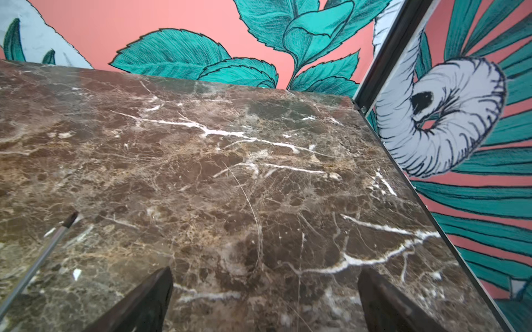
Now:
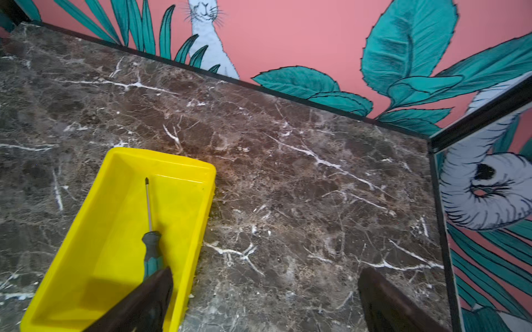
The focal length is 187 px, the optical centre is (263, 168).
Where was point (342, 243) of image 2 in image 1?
[258, 247]
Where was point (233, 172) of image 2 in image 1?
[19, 172]
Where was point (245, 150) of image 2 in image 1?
[64, 136]
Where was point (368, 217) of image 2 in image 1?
[300, 189]
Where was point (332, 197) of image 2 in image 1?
[232, 175]
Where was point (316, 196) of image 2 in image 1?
[203, 177]
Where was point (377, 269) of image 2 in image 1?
[338, 275]
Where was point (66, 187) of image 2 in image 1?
out of view
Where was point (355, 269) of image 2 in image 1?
[294, 292]
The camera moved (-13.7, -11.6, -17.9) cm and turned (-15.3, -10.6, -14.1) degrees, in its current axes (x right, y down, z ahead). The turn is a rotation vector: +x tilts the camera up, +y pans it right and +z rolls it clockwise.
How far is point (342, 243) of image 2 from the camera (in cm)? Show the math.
In image 1: (258, 247)
Lens distortion: small, but non-square pixels can throw off triangulation
Depth ≈ 36.8 cm
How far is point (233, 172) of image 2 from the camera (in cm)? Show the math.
In image 1: (19, 172)
Lens distortion: small
Corrected for the turn = (19, 172) rotated by (15.3, 10.6, 14.1) degrees = (94, 76)
Parallax in x = 94 - 233 = -139 px
Pixels from centre = 94 - 263 = -169 px
Depth = (focal length · move right - pixels from centre · move ahead) / parallax = (187 · (-13.7) - (-169) · (-17.9)) / (-139) = (-2561.9 - 3025.1) / (-139) = -5587 / (-139) = 40.2 cm
